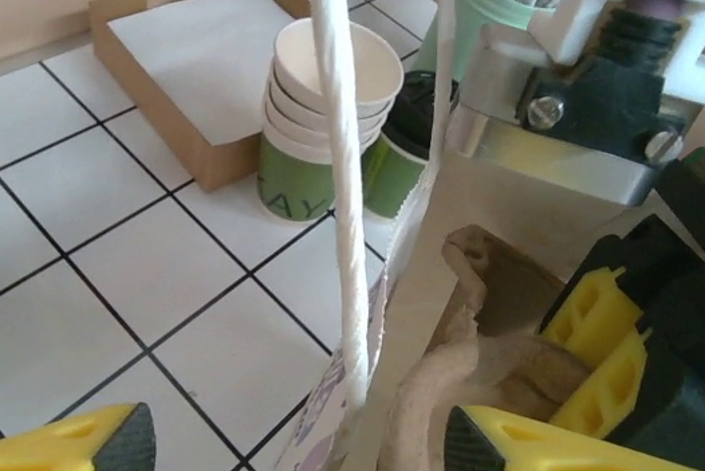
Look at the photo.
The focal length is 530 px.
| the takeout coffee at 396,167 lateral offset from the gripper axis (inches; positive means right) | 3.1 |
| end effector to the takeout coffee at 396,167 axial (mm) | 327 |
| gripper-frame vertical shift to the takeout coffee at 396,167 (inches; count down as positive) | 2.5 |
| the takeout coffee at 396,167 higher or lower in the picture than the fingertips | higher |
